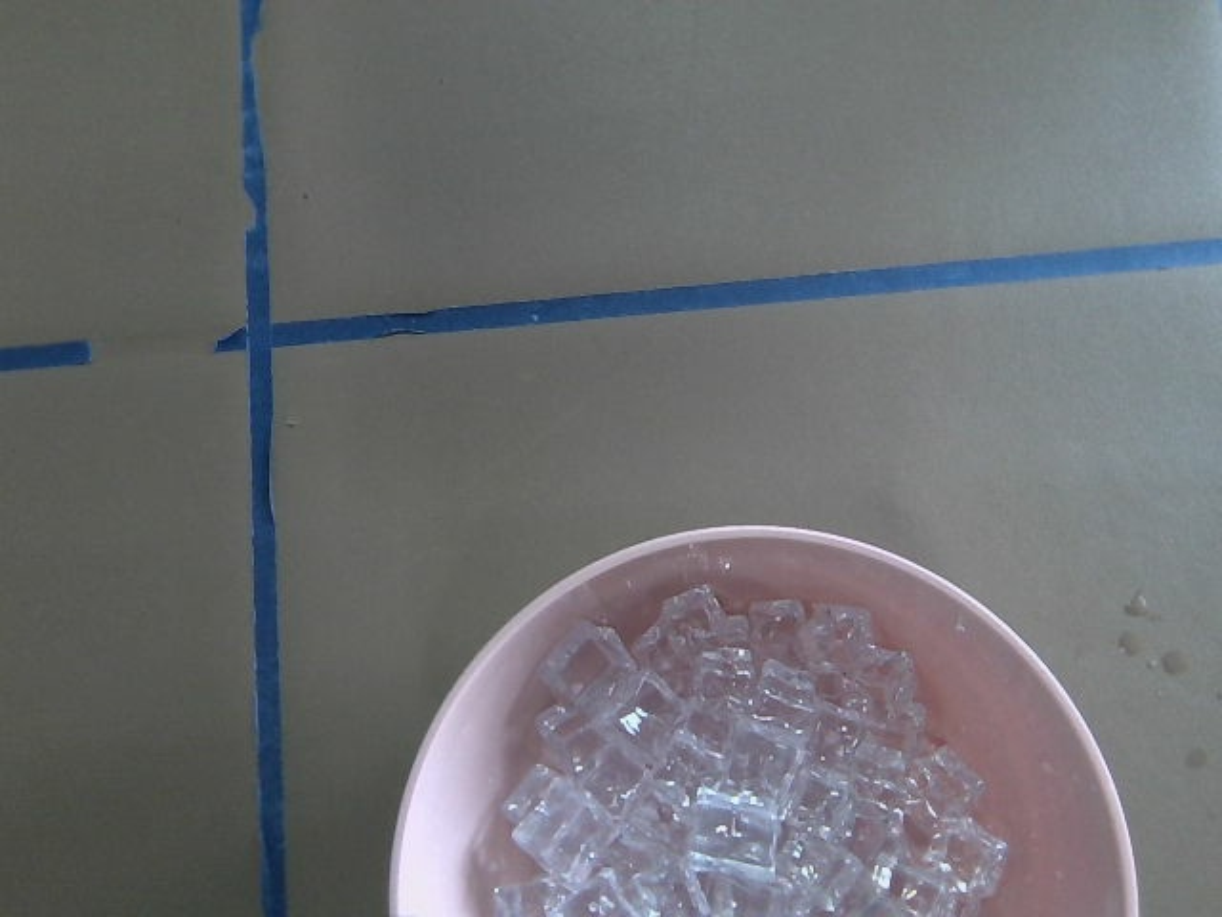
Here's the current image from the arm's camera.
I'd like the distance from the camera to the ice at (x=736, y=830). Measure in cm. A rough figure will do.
30cm.
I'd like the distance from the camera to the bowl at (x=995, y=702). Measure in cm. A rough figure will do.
27cm.
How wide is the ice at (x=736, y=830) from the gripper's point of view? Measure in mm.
29mm.
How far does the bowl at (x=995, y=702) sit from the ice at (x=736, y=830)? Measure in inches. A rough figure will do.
4in.
